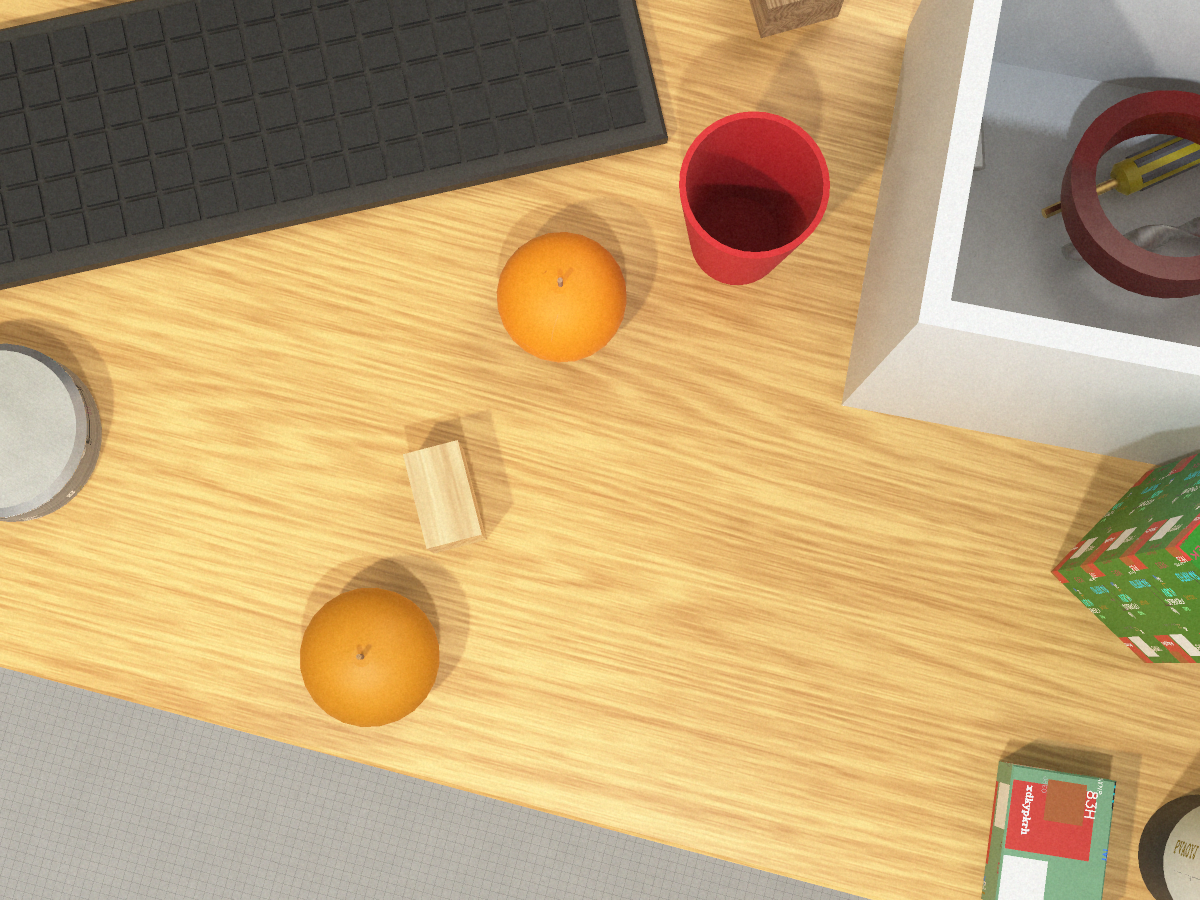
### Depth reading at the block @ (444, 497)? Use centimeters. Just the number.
86.2

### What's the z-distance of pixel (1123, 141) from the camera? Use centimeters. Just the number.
91.8

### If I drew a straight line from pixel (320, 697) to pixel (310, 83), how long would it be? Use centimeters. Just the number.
30.9

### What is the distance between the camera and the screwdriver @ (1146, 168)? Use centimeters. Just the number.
89.8

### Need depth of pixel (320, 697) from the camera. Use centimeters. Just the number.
84.0

